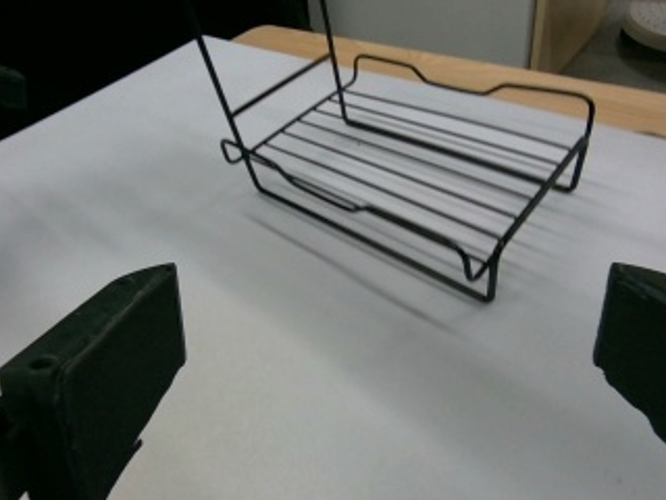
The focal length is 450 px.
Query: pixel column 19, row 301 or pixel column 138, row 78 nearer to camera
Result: pixel column 19, row 301
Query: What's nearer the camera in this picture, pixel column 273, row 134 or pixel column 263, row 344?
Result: pixel column 263, row 344
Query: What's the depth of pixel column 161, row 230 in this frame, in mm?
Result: 344
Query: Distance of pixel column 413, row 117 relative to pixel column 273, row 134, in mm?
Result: 122
